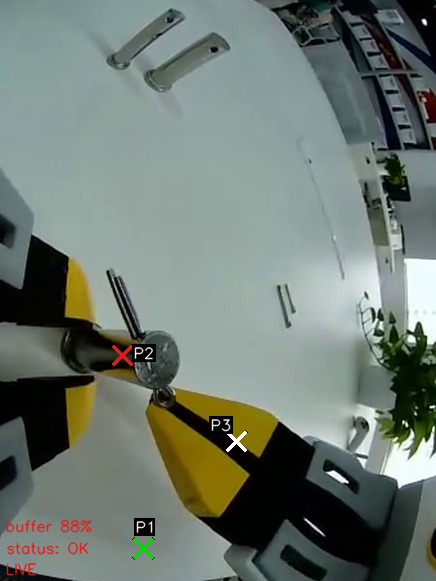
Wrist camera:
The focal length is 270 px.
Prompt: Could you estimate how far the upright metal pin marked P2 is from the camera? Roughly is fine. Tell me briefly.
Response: The camera sees the upright metal pin marked P2 at a depth of 3 inches.

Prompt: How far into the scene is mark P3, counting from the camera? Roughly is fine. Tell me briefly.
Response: In camera coordinates, mark P3 has a depth of 4 inches.

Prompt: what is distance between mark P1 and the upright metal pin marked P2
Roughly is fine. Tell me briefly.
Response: Going straight from mark P1 to the upright metal pin marked P2 covers 7 inches.

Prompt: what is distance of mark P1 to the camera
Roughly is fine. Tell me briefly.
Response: From the viewpoint of this photo, mark P1 is 5 inches away.

